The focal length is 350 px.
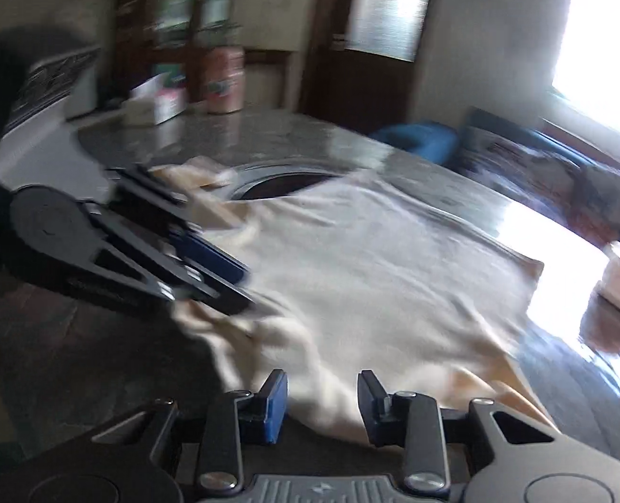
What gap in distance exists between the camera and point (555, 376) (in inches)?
8.68

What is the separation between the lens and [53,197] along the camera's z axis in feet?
0.430

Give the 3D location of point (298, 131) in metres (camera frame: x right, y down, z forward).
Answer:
(-0.022, -0.231, 0.652)

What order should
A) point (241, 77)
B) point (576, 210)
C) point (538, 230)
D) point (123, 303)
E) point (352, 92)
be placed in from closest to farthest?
point (123, 303) → point (538, 230) → point (241, 77) → point (576, 210) → point (352, 92)

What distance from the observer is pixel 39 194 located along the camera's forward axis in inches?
4.90

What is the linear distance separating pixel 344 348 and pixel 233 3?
303.2 cm

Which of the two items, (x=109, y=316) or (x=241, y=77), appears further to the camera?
(x=241, y=77)

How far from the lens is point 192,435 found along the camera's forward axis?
0.078 metres

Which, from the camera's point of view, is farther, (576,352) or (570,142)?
(570,142)

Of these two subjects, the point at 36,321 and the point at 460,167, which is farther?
the point at 460,167

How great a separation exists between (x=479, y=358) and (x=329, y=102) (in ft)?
8.174

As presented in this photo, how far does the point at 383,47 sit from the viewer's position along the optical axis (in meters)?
2.168

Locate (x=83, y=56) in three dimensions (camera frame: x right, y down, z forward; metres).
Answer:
(-0.096, -0.086, 0.111)

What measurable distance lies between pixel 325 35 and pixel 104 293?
264.6 centimetres

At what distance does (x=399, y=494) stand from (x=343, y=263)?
0.863 ft

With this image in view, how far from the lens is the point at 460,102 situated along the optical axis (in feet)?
5.816

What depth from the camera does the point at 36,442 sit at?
0.128 metres

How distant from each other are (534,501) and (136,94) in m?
0.754

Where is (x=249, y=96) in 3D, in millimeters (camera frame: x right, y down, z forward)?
(-462, -1202, 2505)

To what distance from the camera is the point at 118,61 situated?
344.0 cm

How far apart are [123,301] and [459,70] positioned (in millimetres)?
2122

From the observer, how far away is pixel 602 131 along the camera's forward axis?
1671mm

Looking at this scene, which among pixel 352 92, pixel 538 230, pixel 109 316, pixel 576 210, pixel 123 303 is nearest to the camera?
pixel 123 303
